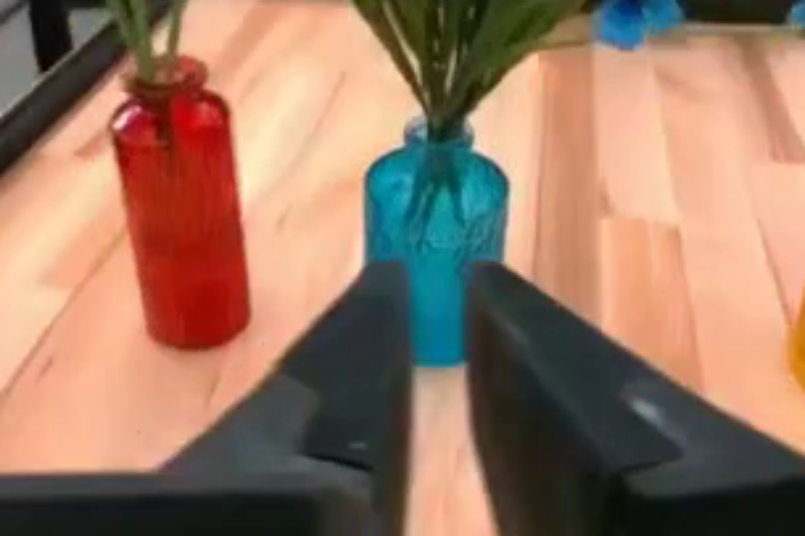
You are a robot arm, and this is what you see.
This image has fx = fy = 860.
Could you work out how the teal vase @ 434,228 must move to reach the red vase @ 183,209, in terms of the camera's left/right, up/down and forward/back? I need it in centimeters.
left: 10.7, up: 0.7, forward: 0.7

Estimate the width of the red vase @ 183,209: is it above 7 centimetres?
No.

